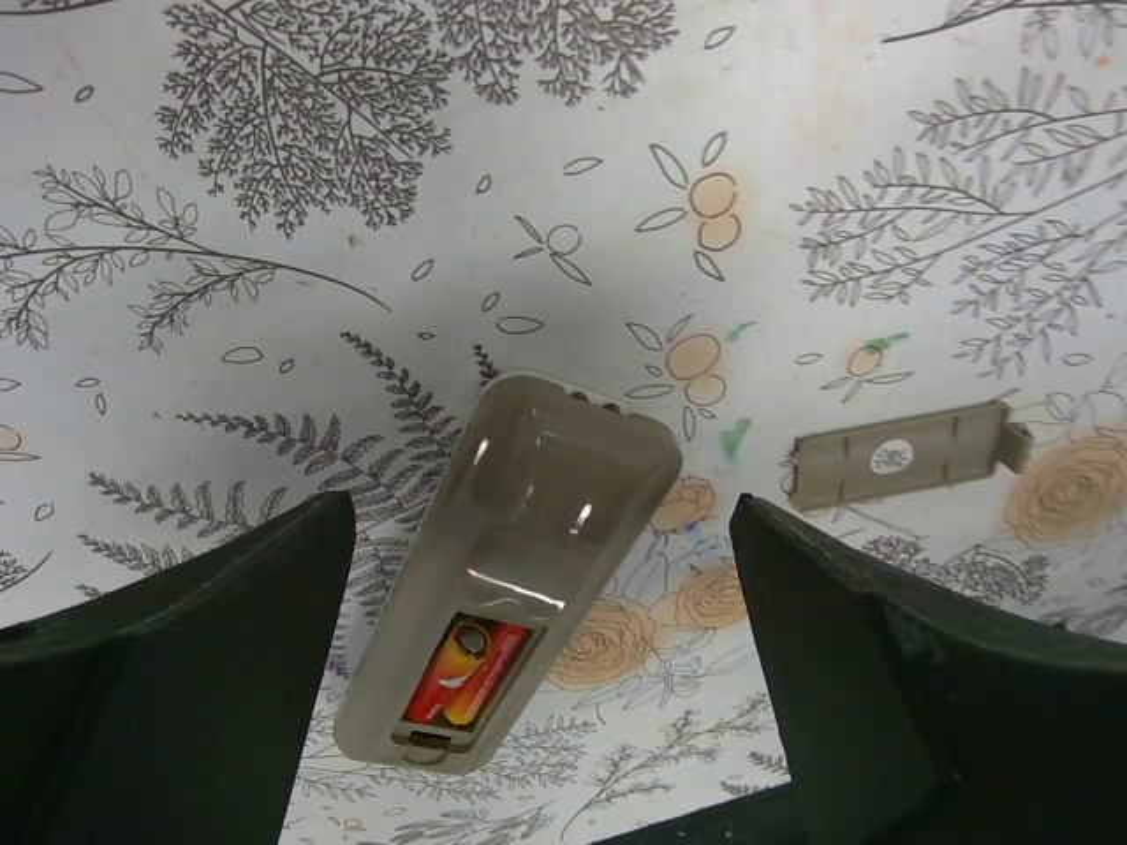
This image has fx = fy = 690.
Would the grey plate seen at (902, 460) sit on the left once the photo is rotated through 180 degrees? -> Yes
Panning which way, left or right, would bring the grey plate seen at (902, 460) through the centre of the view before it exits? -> Right
